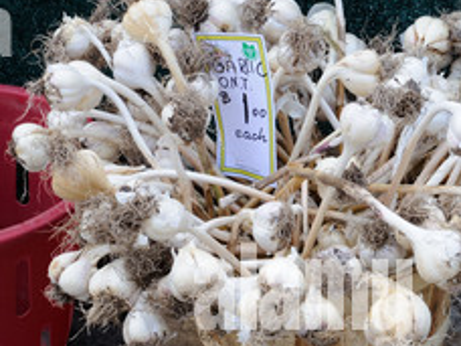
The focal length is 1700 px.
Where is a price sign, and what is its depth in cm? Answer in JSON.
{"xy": [243, 106], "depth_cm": 189.2}
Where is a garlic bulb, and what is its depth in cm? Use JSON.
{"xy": [397, 320], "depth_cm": 168.0}
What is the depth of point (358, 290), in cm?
173.2
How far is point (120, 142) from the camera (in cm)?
193.1
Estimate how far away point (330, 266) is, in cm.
172.5
